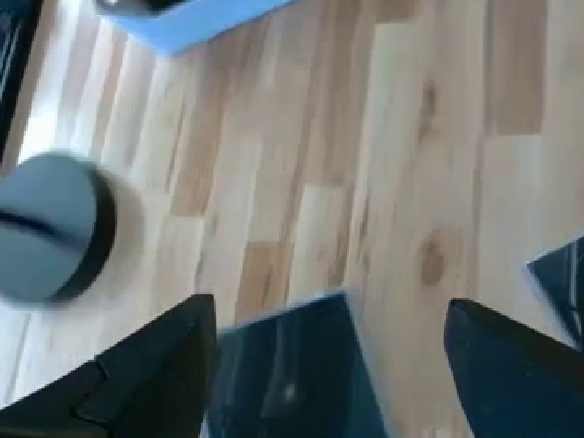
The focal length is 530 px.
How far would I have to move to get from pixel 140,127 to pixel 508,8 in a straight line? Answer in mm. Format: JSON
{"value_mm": 340}
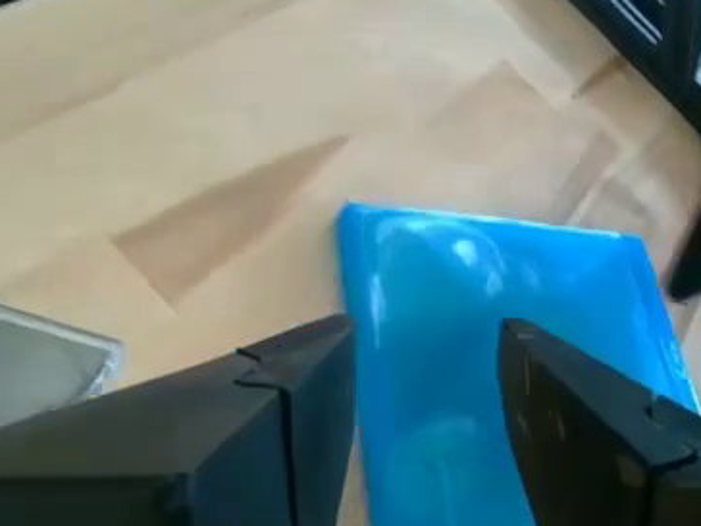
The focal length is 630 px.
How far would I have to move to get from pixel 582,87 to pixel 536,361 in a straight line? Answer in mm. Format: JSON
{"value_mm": 338}
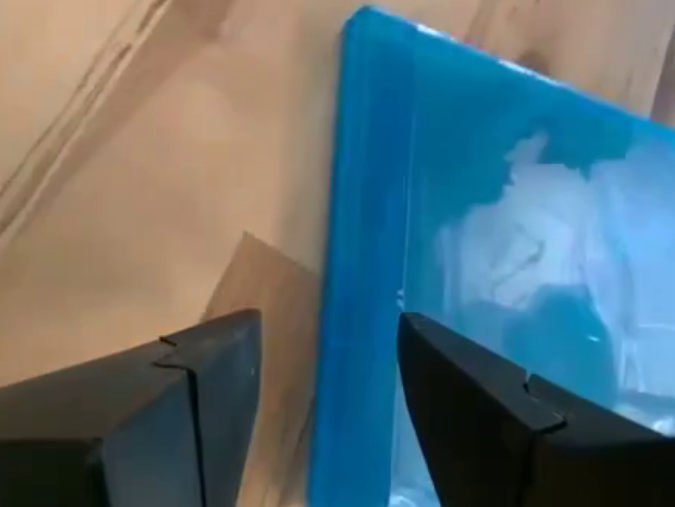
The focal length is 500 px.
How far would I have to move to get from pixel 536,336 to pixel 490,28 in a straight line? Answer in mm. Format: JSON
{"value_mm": 104}
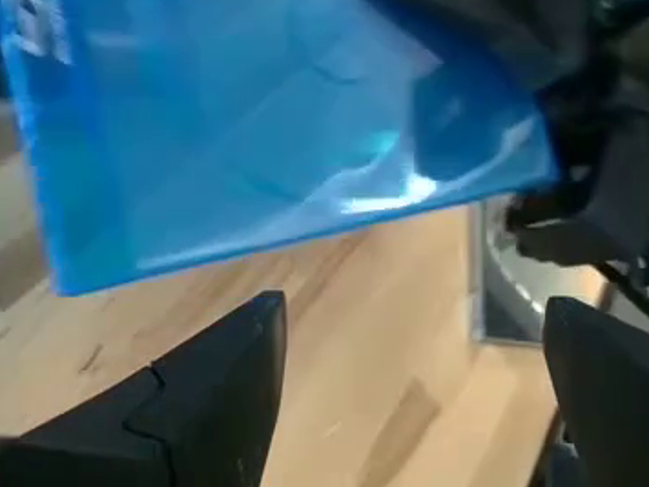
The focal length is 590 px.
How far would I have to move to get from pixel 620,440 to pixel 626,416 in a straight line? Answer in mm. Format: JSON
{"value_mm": 4}
